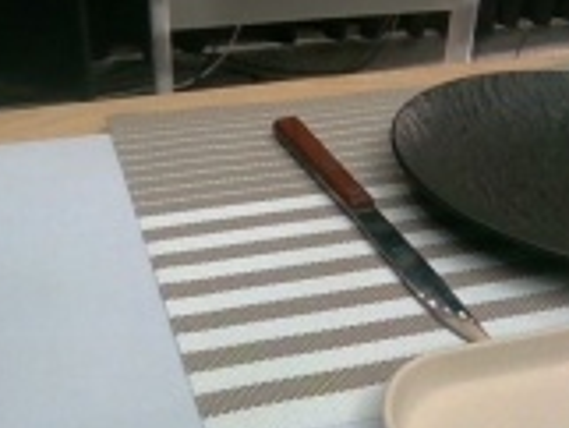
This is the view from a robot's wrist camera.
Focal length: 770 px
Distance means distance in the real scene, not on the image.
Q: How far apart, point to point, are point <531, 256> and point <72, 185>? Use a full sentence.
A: The actual distance between point <531, 256> and point <72, 185> is close to 22.6 centimeters.
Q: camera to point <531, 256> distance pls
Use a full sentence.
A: The camera sees point <531, 256> at a depth of 34.3 centimeters.
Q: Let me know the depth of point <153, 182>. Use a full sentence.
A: The distance between the camera and point <153, 182> comes out to 39.7 centimeters.
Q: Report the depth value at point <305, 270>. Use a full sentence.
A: From the viewpoint of this photo, point <305, 270> is 33.2 centimeters away.
